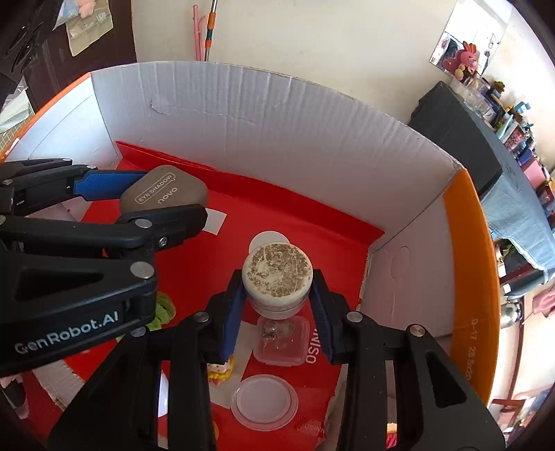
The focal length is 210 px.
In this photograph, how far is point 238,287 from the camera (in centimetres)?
9.7

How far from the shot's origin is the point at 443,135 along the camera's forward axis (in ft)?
2.003

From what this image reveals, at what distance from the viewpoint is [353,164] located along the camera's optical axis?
0.111 m

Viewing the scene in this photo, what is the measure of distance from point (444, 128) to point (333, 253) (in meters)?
0.877

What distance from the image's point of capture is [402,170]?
3.93 inches

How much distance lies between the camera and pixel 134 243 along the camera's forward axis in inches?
2.41

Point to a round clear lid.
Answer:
(264, 402)

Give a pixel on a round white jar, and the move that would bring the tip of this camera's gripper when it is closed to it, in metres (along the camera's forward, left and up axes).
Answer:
[276,274], offset (-0.034, 0.001, 0.013)

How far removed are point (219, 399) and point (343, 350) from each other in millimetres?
84

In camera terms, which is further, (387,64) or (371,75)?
(371,75)

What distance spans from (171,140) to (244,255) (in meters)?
0.098

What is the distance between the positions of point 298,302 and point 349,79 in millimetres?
1122

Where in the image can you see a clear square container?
(283, 342)

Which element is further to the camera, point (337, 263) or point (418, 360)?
point (337, 263)

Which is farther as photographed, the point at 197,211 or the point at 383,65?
the point at 383,65

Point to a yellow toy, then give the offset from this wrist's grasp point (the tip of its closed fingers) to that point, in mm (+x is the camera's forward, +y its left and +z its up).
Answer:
[220,373], offset (-37, 31, -46)

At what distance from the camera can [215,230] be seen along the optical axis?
14.2 centimetres

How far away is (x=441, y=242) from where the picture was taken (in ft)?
0.317

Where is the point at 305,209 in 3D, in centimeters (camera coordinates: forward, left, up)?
(14.8, -2.0, 0.9)

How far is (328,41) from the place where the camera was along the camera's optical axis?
708mm

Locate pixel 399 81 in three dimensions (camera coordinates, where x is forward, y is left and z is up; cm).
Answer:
(75.1, -60.3, 68.7)
